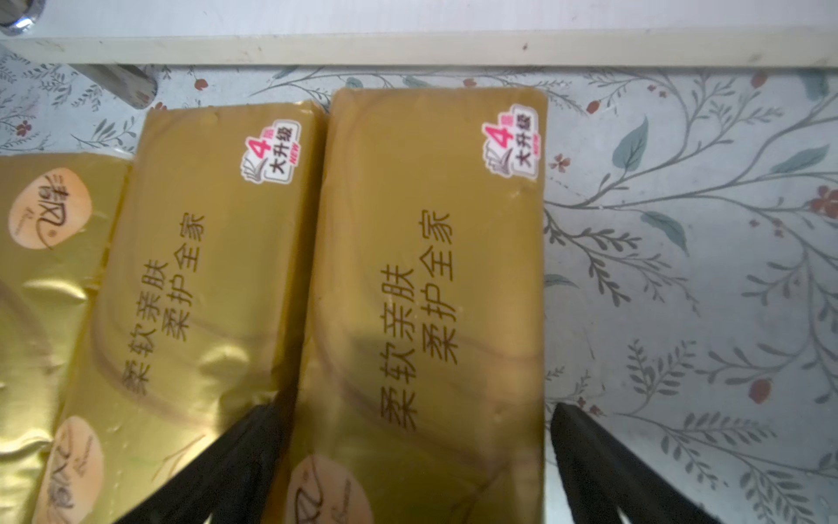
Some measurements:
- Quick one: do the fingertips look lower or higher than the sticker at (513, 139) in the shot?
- The fingertips are lower in the shot.
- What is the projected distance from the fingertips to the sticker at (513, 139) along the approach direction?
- Something like 4.1 cm.
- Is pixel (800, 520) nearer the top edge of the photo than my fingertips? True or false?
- False.
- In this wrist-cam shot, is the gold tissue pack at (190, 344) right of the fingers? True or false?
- False
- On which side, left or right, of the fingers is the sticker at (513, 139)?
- My answer: right.
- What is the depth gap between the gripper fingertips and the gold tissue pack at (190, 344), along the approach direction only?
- About 1.2 cm, forward only.
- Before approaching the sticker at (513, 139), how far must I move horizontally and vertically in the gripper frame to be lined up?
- The gripper should go 3.2 cm to the right and 7.7 cm up.
